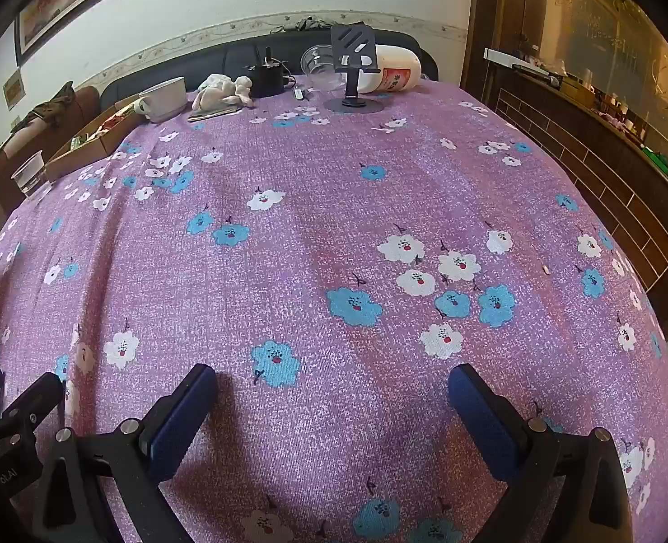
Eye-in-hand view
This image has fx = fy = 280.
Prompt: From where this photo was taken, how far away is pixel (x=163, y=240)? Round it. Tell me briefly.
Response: Close to 16 cm.

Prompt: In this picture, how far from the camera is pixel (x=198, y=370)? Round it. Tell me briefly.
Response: The depth is 9 cm.

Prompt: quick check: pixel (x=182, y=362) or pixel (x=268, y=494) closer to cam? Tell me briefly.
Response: That's pixel (x=268, y=494).

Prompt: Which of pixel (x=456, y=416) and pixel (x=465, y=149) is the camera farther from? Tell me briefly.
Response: Pixel (x=465, y=149) is more distant.

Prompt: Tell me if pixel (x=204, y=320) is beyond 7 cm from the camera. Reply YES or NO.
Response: YES

